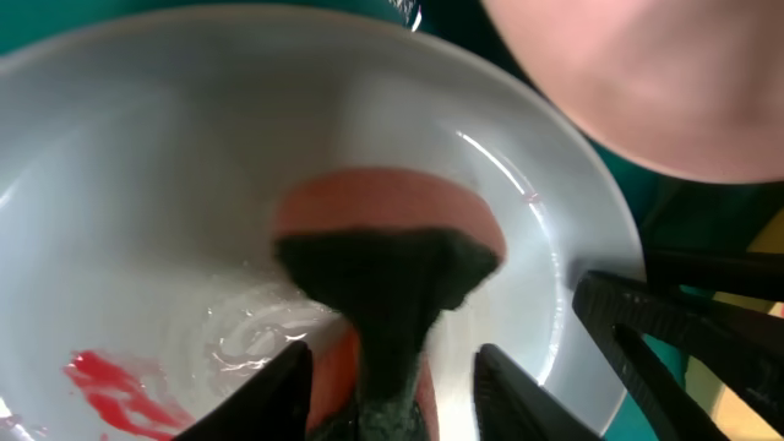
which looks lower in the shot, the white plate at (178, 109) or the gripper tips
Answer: the gripper tips
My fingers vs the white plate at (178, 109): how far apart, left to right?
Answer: left: 4.5 centimeters
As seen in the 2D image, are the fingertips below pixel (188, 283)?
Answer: yes
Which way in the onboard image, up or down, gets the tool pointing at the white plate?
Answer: up
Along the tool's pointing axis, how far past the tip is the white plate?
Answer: 1.6 centimeters
